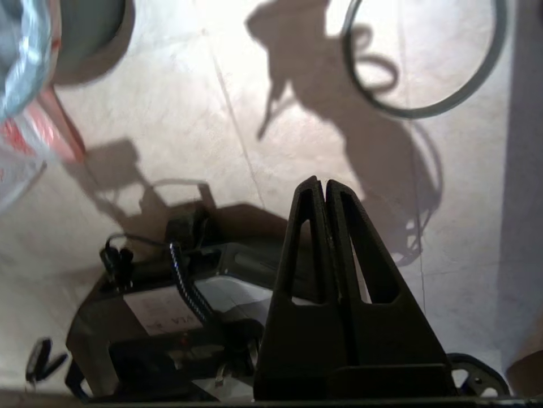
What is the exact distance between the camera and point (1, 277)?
0.905 metres

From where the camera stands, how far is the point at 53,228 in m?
0.818

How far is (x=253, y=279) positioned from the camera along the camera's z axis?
0.535m

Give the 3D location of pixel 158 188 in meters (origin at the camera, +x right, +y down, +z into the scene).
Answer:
(-0.226, -0.031, 0.747)

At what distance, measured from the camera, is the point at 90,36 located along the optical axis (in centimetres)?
52.0

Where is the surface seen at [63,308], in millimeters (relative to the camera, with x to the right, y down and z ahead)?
(-526, 264, 953)

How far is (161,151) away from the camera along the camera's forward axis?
27.72 inches

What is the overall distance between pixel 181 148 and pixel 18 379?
0.956 metres

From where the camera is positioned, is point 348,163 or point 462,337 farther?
point 462,337

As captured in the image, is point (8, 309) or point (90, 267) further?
point (8, 309)

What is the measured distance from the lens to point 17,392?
45.61 inches

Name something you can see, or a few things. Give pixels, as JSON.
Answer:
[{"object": "loose grey ring", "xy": [420, 63]}]

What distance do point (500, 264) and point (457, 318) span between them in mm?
191

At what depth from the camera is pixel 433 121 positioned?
25.07 inches

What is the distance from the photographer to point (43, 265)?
2.881ft

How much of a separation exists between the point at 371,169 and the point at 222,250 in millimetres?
329

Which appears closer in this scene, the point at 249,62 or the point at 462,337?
the point at 249,62

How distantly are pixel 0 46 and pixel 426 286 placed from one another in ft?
2.862
